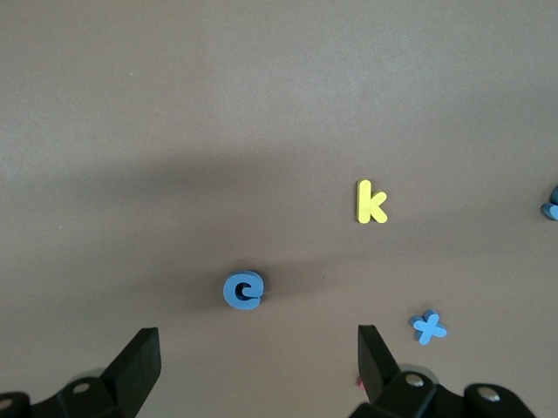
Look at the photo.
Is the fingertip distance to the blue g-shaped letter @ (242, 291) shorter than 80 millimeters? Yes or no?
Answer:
No
